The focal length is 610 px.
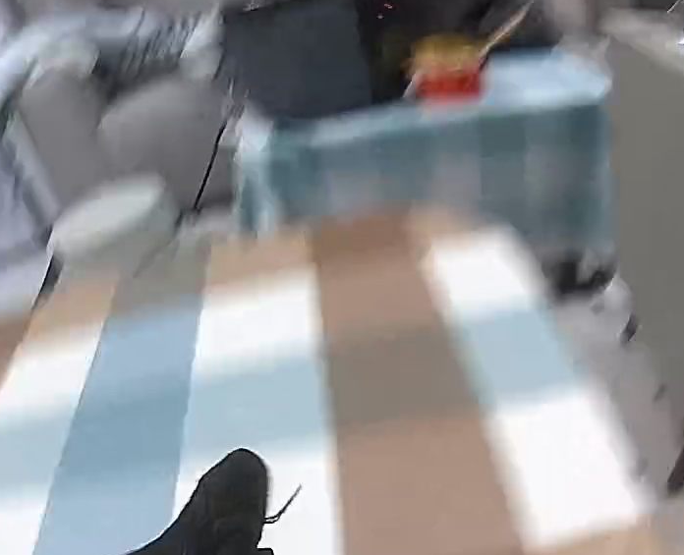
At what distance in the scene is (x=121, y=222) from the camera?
120.9 centimetres

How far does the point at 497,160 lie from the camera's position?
32.76 inches

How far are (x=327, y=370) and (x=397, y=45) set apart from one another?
0.759 metres

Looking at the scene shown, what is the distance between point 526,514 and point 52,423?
21.3 centimetres

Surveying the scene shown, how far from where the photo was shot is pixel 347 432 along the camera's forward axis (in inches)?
8.50

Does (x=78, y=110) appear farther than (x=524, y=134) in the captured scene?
Yes

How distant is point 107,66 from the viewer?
1.456 m

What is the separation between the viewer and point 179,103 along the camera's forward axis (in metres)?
1.373

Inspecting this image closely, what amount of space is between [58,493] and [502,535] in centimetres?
17.4

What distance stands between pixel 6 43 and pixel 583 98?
1.349 meters

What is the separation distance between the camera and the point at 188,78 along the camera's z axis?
1405 mm

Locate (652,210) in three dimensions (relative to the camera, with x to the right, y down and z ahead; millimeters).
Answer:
(340, -90, 600)

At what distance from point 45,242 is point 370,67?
4.257 ft

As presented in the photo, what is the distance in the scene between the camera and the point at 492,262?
29.3 centimetres

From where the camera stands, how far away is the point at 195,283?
0.334 meters

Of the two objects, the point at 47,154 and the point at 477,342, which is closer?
the point at 477,342

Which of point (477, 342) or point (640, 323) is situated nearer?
point (477, 342)

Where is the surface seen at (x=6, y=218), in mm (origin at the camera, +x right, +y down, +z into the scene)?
(-1001, -224, 1647)

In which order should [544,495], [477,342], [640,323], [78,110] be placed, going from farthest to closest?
[78,110]
[640,323]
[477,342]
[544,495]

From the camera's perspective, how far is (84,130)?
4.597 feet

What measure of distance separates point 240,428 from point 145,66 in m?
1.464

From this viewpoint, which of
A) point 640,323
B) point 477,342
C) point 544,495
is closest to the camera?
point 544,495

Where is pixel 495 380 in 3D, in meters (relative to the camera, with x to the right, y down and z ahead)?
(0.059, 0.037, 0.223)
